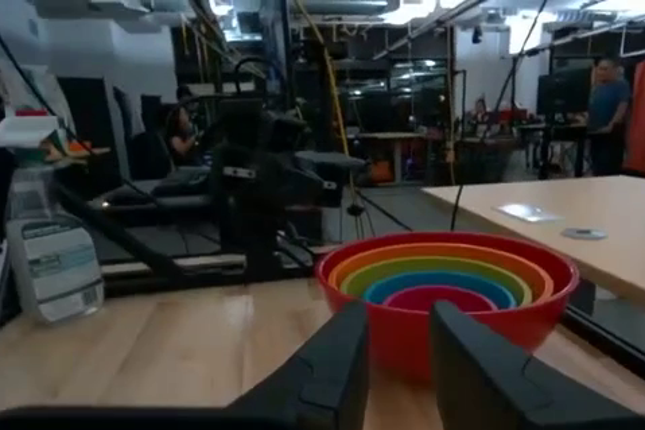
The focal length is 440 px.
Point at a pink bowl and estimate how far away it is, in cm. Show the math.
Pixel: (414, 298)
Endpoints: (389, 297), (489, 300)
Size in pixels = sqrt((489 - 389)^2 + (300 - 297)^2) = 100 px
Actual size ≈ 10.6 cm
Depth = focal length * actual size / size in pixels = 440 * 10.6 / 100 = 46.6 cm
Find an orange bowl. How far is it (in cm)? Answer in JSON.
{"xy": [498, 258], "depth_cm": 49.9}
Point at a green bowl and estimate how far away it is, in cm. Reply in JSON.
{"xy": [379, 271], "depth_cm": 52.0}
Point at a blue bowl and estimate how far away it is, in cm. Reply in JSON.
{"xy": [489, 289], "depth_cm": 46.8}
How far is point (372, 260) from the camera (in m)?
0.530
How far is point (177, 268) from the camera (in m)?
0.664
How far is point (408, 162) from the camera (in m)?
3.983
